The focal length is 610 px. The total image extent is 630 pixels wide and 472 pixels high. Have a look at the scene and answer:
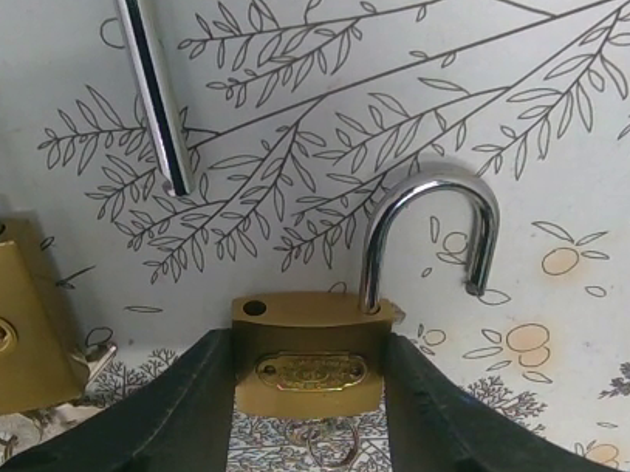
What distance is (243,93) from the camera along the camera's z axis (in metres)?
0.118

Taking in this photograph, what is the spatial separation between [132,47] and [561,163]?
88 millimetres

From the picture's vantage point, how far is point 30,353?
0.436 ft

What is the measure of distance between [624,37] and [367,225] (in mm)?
61

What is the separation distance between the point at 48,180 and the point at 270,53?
2.09 inches

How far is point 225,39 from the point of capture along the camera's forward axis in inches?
4.46

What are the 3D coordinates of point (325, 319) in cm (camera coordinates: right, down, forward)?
(0.2, 1.8, 13.3)

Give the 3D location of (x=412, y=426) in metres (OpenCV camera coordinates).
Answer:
(0.016, 0.031, 0.097)

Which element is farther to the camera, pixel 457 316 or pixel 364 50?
pixel 457 316

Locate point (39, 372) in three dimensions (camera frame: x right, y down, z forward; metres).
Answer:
(-0.063, 0.031, 0.136)

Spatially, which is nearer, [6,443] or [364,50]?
[364,50]

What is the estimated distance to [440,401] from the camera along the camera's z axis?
97 millimetres

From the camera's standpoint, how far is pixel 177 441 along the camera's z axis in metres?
0.081

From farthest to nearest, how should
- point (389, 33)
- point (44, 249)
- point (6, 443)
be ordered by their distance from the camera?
point (6, 443) > point (44, 249) > point (389, 33)

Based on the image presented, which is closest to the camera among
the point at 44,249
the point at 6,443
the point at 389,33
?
the point at 389,33

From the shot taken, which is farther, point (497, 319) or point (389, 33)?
point (497, 319)

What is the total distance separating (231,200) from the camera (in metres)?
0.131

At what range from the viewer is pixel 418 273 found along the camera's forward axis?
0.468 feet

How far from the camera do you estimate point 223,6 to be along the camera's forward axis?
0.362 feet

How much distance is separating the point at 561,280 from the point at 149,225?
97mm

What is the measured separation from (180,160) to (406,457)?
70 mm

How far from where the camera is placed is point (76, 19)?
4.33 inches

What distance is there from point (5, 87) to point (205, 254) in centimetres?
5.1
